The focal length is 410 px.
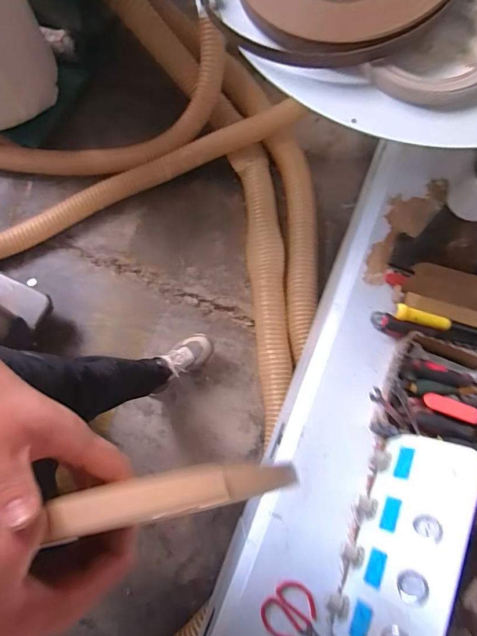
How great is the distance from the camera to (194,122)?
1.61 meters

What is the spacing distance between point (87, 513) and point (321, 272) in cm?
136.8

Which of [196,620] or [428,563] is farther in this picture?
[196,620]

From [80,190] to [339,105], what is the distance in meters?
1.14

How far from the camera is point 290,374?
1350 millimetres

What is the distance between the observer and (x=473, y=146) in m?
0.65

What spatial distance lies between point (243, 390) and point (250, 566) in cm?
68.6

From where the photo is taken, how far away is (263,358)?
1422 millimetres

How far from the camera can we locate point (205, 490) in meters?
0.28

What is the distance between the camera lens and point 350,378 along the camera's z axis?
86.2cm

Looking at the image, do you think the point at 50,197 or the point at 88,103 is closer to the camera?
the point at 50,197

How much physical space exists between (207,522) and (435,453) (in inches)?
32.66

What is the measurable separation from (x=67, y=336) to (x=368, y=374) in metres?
0.98

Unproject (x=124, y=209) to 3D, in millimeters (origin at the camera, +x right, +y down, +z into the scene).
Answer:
(-437, -401, 1593)

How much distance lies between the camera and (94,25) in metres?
1.61

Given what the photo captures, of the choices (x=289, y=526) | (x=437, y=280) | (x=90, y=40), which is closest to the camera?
(x=289, y=526)

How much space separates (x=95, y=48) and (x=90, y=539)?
1.87m

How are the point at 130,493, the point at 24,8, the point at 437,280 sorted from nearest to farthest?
1. the point at 130,493
2. the point at 437,280
3. the point at 24,8

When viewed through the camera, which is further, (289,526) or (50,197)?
(50,197)

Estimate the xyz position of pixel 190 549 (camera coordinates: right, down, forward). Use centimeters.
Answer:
(-15.5, 74.3, 122.4)

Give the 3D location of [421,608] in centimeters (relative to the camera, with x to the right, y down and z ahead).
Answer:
(27.8, 44.5, 58.6)

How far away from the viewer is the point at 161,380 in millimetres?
1279

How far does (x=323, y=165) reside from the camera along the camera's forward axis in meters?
1.72
